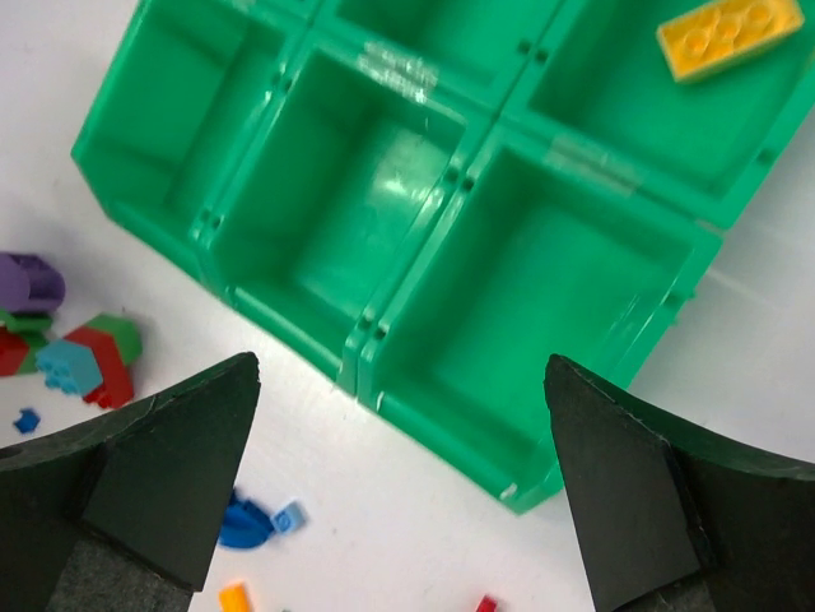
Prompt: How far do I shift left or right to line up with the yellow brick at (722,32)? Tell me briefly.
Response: Best guess: 17.0 cm right.

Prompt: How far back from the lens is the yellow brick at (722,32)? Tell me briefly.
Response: It's about 27.1 cm away.

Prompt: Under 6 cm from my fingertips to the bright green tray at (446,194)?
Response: No

